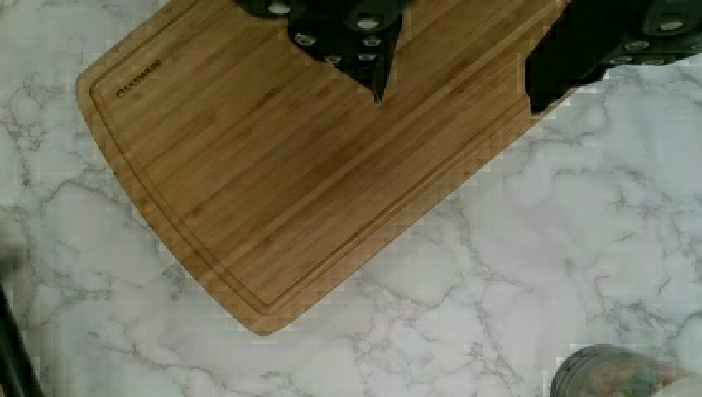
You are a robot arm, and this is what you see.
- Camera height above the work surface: 0.450 m
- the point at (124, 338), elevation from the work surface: 0.000 m
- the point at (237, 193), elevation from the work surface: 0.019 m
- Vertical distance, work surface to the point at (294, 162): 0.019 m
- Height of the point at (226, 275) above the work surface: 0.018 m
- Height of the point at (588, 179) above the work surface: 0.000 m
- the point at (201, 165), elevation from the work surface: 0.018 m
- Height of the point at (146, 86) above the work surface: 0.020 m
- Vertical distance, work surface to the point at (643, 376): 0.078 m
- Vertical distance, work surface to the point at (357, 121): 0.018 m
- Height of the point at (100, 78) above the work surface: 0.017 m
